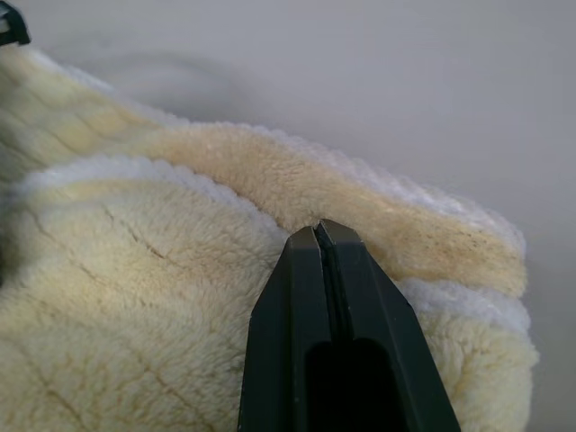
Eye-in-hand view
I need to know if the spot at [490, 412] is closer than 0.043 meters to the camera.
Nope.
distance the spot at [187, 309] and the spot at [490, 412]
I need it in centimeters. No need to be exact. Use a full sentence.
In the real scene, the spot at [187, 309] and the spot at [490, 412] are separated by 7 centimeters, point to point.
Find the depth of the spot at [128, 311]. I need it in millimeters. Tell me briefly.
The spot at [128, 311] is at a depth of 82 millimeters.
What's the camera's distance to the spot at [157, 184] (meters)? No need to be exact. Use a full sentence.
The distance between the lens and the spot at [157, 184] is 0.10 meters.
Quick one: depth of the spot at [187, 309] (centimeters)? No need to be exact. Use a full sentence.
The z-distance from the camera to the spot at [187, 309] is 8 centimeters.
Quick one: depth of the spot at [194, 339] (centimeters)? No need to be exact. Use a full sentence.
Relative to the camera, the spot at [194, 339] sits at a depth of 8 centimeters.
